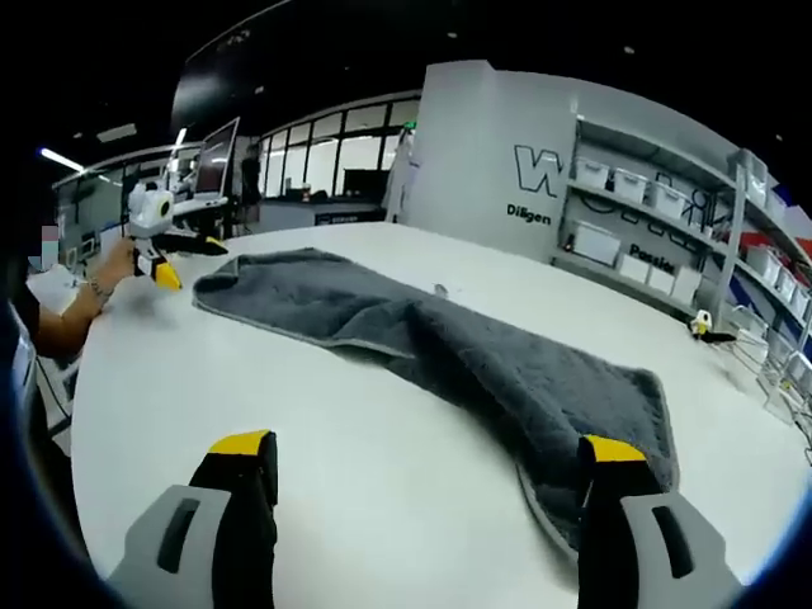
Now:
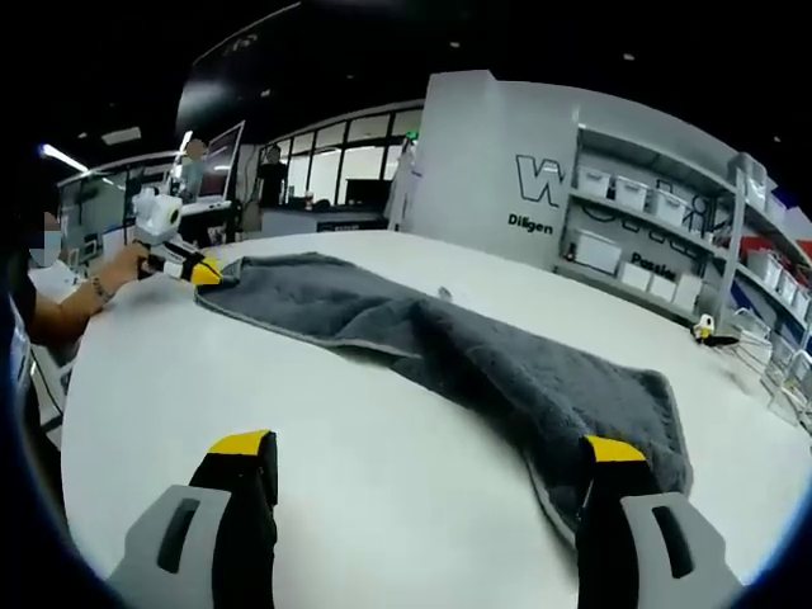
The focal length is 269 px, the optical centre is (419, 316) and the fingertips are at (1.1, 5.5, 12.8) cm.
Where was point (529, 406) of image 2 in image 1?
[518, 410]
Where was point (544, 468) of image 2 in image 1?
[532, 469]
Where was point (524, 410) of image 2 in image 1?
[513, 414]
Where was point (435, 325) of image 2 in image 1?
[429, 327]
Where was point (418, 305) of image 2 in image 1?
[412, 306]
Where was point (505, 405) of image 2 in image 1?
[496, 407]
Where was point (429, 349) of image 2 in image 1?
[423, 350]
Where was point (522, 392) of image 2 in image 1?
[512, 396]
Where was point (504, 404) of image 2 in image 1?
[495, 406]
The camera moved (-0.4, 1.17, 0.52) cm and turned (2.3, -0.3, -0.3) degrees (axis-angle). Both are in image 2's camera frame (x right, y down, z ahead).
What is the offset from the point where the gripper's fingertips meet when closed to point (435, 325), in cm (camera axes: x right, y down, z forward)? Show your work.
In image 1: (429, 327)
Lens distortion: small
With the camera's turn undone = (429, 327) rotated by (-2.3, 0.3, 0.3) degrees = (430, 338)
Disparity in y = 338 - 325 = 13 px
Pixels from centre = 338 - 316 = 22 px
Depth = (focal length × move down - pixels from centre × move ahead) / disparity = (269 × 1.17 - 22 × 0.52) / 13 = (314.73 - 11.44) / 13 = 303.29 / 13 = 23.3 cm
Right of the camera = (x - centre x) × depth / focal length = (435 - 419) × 23.3 / 269 = 1.4 cm
Down from the camera = (y - centre y) × depth / focal length = (325 - 316) × 23.3 / 269 = 0.8 cm
From the fingertips = (right, down, depth) - fingertips = (1.4, 0.8, 23.3) - (1.1, 5.5, 12.8) = (0.3, -4.7, 10.5) cm
Would closing now pinch that exact spot? no
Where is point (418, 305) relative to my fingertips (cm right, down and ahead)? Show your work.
In image 1: (412, 306)
Lens distortion: small
With the camera's turn undone = (412, 306) rotated by (-2.3, 0.3, 0.3) degrees = (413, 317)
Disparity in y = 317 - 305 = 12 px
Pixels from centre = 317 - 316 = 1 px
Depth = (focal length × move down - pixels from centre × move ahead) / disparity = (269 × 1.17 - 1 × 0.52) / 12 = (314.73 - 0.52) / 12 = 314.21 / 12 = 26.2 cm
Right of the camera = (x - centre x) × depth / focal length = (418 - 419) × 26.2 / 269 = -0.1 cm
Down from the camera = (y - centre y) × depth / focal length = (305 - 316) × 26.2 / 269 = -1.1 cm
From the fingertips = (right, down, depth) - fingertips = (-0.1, -1.1, 26.2) - (1.1, 5.5, 12.8) = (-1.2, -6.6, 13.4) cm
Would closing now pinch that exact spot? no
